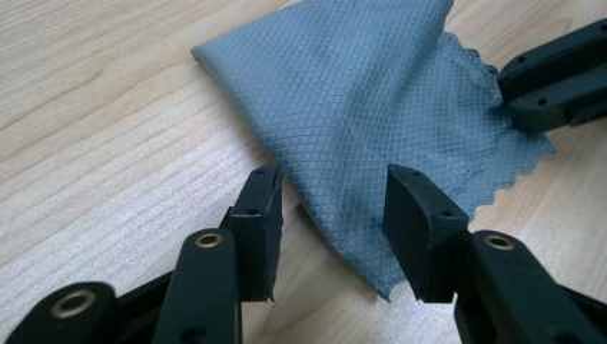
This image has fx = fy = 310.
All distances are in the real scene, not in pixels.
- point-to-point distance pixel (576,33)–pixel (89,189): 20.9 cm
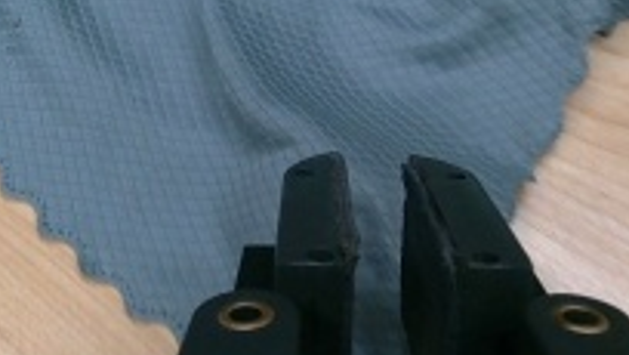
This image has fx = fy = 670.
- point-to-point distance pixel (316,236)–pixel (131,304): 6.8 cm
